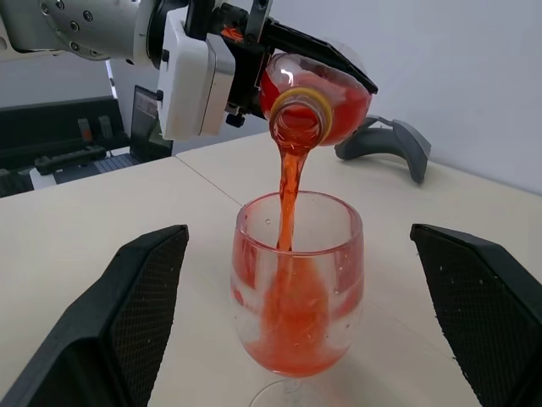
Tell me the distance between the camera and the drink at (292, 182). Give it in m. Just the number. 0.172
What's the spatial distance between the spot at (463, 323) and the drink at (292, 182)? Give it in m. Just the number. 0.108
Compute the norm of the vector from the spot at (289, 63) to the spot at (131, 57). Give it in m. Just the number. 0.103
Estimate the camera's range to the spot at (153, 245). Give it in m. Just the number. 0.077
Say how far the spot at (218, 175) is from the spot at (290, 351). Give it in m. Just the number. 0.461
